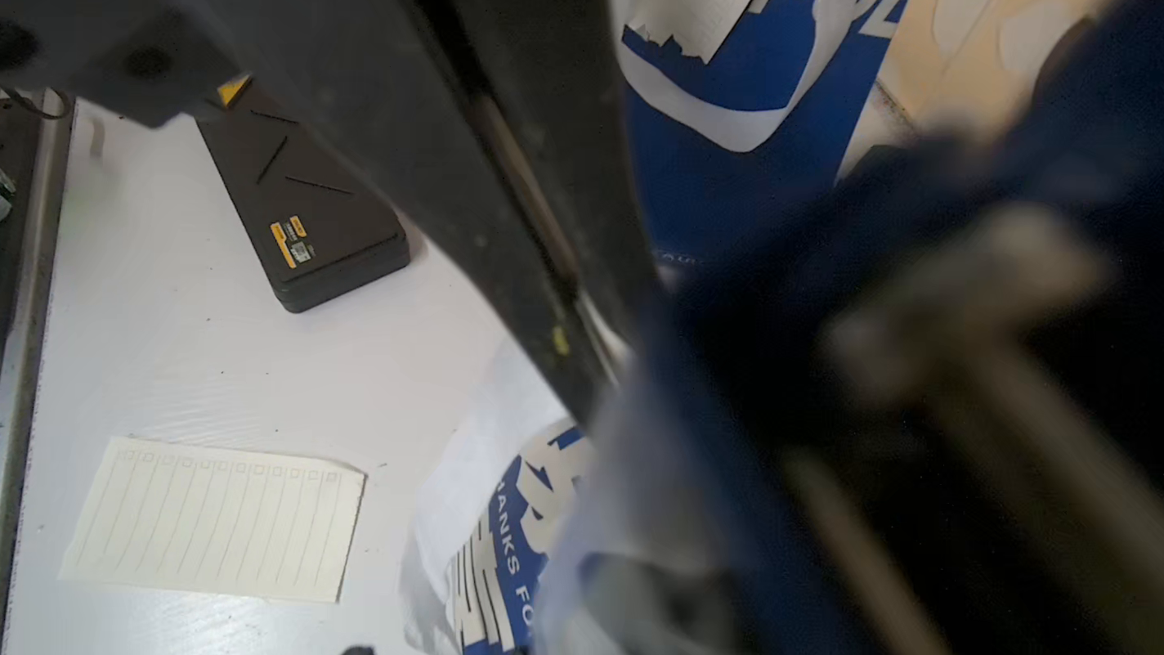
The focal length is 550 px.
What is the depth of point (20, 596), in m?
0.276
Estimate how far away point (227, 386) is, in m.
0.336
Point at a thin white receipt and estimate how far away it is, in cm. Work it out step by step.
Location: (195, 518)
Edges: (84, 507), (350, 536)
Apparent span = sqrt((350 - 84)**2 + (536 - 507)**2) = 268 px
Real span ~ 14.4 cm
Distance = focal length * real span / apparent span = 550 * 14.4 / 268 = 29.6 cm
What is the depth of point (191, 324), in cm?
35.2
